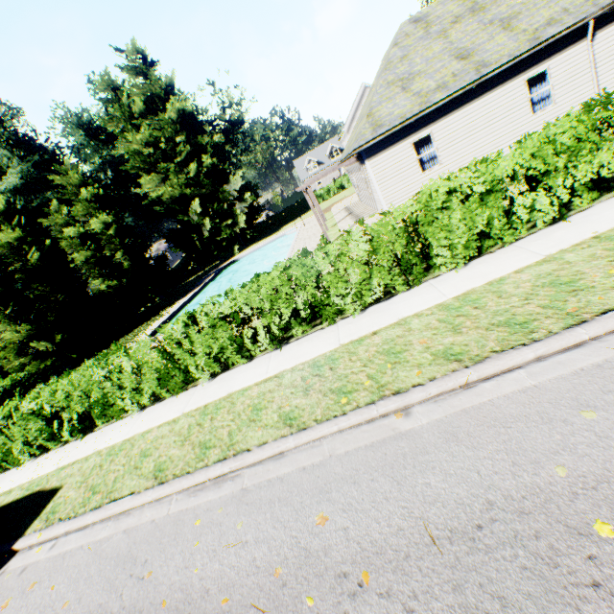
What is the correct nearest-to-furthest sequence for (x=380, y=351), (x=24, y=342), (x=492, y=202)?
(x=380, y=351) < (x=492, y=202) < (x=24, y=342)

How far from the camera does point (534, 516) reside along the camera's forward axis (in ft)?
8.19

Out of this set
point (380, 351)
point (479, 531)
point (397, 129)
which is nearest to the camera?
point (479, 531)

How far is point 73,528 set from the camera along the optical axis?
17.7 ft

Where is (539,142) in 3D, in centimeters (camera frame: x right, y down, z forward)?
(448, -317, 591)

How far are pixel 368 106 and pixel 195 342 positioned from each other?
15.1 m

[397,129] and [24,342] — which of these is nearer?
[397,129]

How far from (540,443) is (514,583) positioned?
124 cm

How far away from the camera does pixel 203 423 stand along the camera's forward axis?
6176 mm

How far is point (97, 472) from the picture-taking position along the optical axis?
21.6 feet

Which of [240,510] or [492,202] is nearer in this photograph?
[240,510]

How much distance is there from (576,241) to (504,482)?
4731 mm

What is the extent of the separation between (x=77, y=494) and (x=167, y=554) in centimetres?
364

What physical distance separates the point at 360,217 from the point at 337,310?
1306 cm

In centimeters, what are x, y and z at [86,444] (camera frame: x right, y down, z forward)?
(-593, 371, 827)

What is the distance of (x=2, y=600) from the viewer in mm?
4746

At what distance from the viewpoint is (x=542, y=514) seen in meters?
2.48

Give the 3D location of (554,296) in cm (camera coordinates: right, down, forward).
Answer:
(356, -15, 442)

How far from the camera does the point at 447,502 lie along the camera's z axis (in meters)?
2.90

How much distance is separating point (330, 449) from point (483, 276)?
428 centimetres

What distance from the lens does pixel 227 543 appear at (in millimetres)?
3672

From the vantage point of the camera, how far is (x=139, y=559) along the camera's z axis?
13.5 feet

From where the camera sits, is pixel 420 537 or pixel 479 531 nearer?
pixel 479 531
